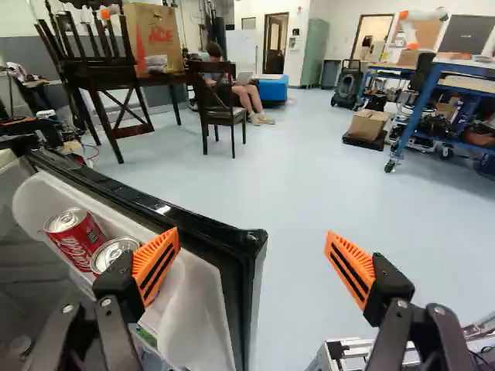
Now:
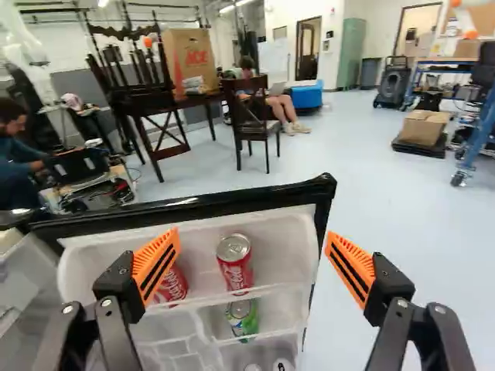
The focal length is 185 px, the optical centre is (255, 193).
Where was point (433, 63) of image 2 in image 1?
[381, 69]
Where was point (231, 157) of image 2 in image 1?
[197, 142]
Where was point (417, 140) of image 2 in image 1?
[362, 134]
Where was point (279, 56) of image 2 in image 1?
[247, 46]
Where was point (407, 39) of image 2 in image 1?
[363, 45]
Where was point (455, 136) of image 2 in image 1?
[392, 132]
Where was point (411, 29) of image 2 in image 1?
[367, 36]
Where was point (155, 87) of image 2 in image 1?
[114, 61]
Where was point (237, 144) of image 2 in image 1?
[204, 130]
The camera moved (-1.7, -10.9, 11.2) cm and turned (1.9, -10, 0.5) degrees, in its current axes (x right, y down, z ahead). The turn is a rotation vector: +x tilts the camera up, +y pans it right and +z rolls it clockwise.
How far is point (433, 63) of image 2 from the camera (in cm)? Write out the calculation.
In image 1: (381, 69)
Lens distortion: too large to triangulate
Depth ≈ 292.7 cm
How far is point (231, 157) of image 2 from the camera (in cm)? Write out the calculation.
In image 1: (197, 142)
Lens distortion: small
With the camera's turn undone = (197, 142) rotated by (-1.9, 10, -0.5) degrees = (231, 151)
Parallax in y = 151 − 157 = -6 px, too small to triangulate
Depth ≈ 237.0 cm
